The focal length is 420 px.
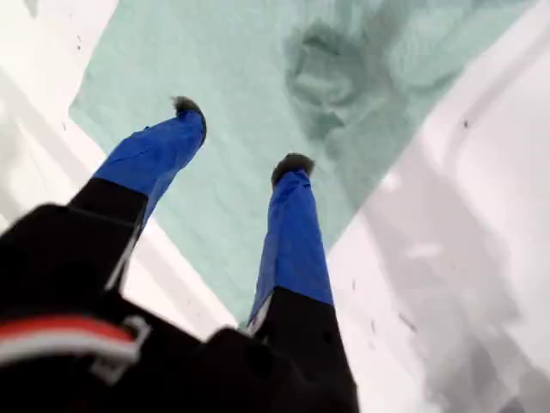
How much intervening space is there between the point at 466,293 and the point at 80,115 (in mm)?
371

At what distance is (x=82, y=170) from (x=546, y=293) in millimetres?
417

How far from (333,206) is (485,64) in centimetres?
13.6

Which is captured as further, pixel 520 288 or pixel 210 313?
pixel 210 313

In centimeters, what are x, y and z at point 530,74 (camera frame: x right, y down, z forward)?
(14.3, -7.3, 23.5)

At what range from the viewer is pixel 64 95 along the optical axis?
411 millimetres

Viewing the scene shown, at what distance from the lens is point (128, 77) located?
1.199 ft

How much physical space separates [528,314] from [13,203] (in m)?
0.541

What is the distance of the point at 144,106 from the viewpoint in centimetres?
36.8

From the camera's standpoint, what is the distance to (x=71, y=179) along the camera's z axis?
45.0 centimetres

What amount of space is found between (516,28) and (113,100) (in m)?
0.315

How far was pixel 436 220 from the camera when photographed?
0.945ft

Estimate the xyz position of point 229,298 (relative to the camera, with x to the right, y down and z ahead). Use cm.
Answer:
(-4.0, 8.7, 39.9)

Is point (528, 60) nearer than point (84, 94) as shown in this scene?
Yes

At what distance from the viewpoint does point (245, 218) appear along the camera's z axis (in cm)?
36.0

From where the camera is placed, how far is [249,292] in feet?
1.264

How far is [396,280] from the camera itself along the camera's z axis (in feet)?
1.041

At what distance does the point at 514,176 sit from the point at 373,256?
11.0 centimetres

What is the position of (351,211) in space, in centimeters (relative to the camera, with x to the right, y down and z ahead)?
(5.9, 0.3, 31.5)

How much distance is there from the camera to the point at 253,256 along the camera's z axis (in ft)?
1.220
